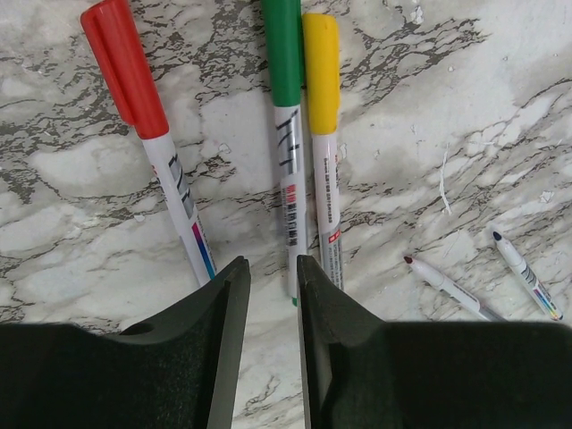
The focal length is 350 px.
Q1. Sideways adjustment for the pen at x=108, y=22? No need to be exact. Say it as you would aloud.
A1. four centimetres left

